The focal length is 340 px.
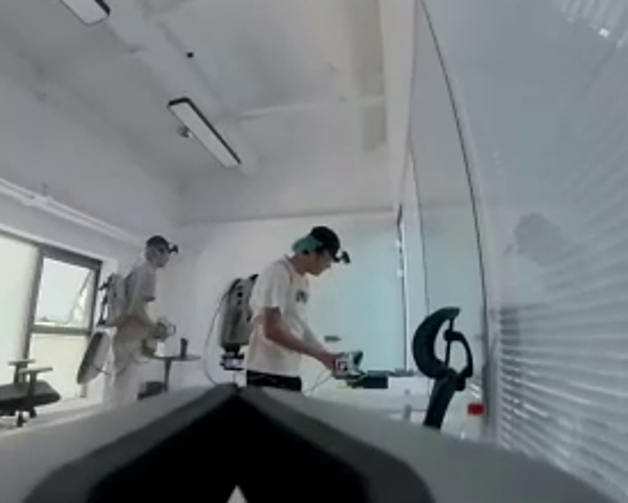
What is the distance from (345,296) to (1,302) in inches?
149.66

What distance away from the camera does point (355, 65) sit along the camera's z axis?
3100 mm

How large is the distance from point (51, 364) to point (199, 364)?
1896 mm

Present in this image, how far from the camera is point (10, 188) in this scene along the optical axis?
2005 millimetres

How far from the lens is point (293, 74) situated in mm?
3169

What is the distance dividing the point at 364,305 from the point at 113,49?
3.842 m

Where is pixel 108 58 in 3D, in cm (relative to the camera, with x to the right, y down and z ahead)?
(-182.7, -177.3, 249.2)

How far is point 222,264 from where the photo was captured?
467.1 centimetres

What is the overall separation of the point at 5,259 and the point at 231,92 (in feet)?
9.570

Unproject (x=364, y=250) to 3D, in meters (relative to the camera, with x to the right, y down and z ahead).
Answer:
(0.634, -0.011, 4.389)

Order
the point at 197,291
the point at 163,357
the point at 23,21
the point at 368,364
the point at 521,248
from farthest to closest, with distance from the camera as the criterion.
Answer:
the point at 197,291 > the point at 368,364 > the point at 163,357 > the point at 23,21 > the point at 521,248

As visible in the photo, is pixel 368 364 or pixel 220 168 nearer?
pixel 368 364

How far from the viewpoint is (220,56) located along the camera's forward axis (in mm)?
2817

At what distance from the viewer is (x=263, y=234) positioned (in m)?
4.665

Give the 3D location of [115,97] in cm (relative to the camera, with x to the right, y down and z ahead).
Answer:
(-205.3, -163.0, 301.3)

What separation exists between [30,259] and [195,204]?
2525 mm

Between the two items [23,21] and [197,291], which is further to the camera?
[197,291]

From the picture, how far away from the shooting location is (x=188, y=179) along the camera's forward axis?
5.043 m

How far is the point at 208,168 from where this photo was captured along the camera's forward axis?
15.652 feet

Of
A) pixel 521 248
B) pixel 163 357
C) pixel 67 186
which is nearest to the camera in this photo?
pixel 521 248

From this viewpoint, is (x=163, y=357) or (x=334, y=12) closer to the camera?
(x=334, y=12)

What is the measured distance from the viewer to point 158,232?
14.889 ft

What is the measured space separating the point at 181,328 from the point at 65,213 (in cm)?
240.7
